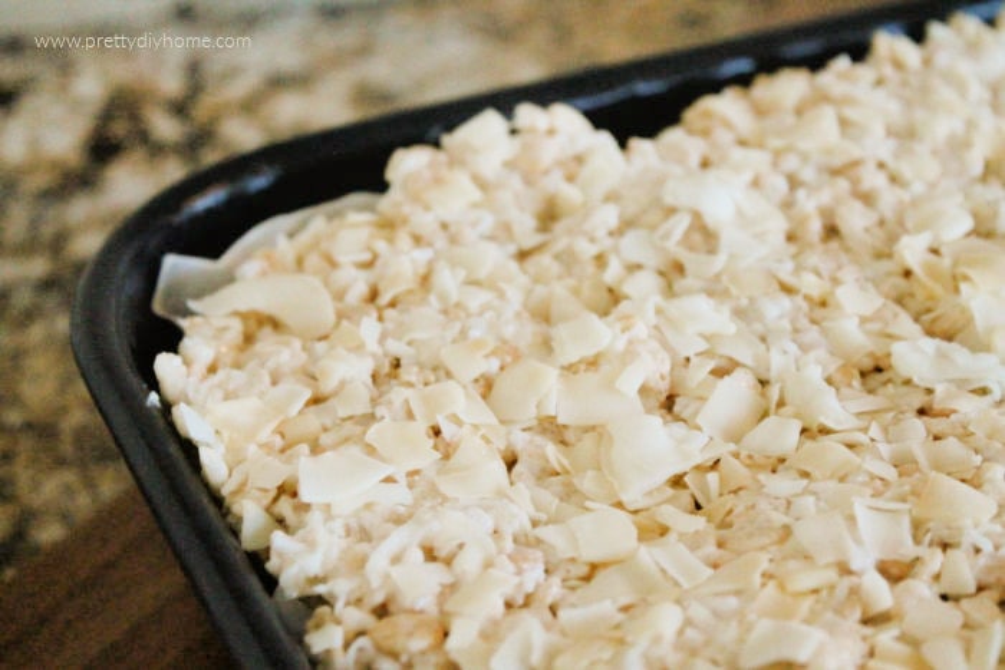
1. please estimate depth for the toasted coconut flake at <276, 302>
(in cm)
24.6 cm.
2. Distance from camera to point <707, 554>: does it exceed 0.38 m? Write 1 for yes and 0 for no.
0
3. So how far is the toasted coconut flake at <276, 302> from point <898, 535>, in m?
0.094 m.
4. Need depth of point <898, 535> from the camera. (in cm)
21.3 cm.
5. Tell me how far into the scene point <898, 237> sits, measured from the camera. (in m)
0.255 m.
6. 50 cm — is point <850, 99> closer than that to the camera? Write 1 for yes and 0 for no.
1
